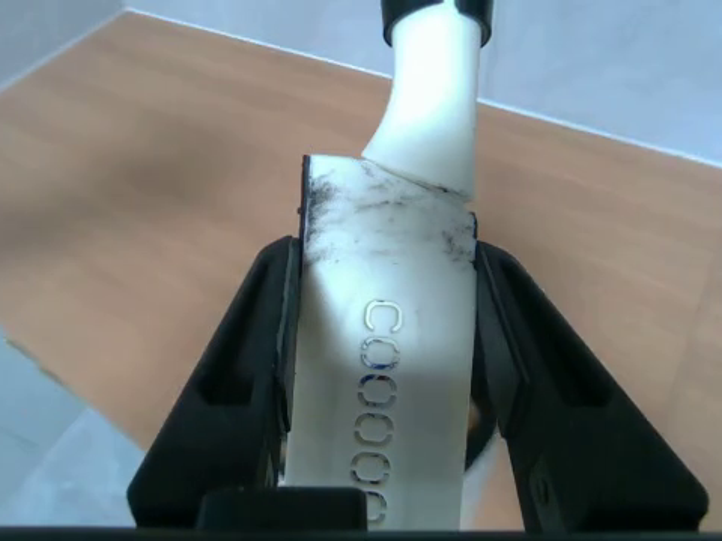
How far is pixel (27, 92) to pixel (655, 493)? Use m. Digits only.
1.134
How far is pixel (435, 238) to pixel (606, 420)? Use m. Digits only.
0.057
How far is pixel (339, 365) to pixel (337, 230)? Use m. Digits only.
0.033
